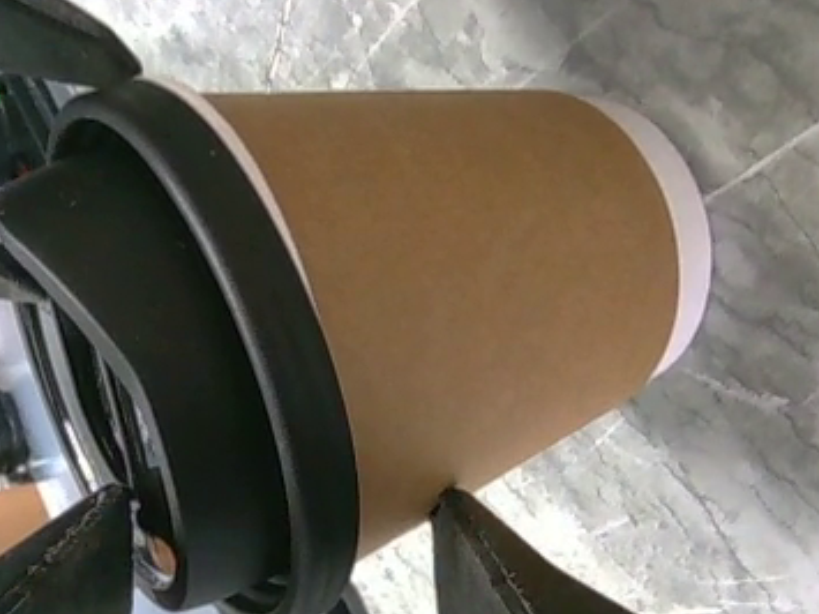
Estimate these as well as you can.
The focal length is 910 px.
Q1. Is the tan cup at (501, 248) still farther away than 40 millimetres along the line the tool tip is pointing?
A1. no

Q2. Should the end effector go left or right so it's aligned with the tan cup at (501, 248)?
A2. right

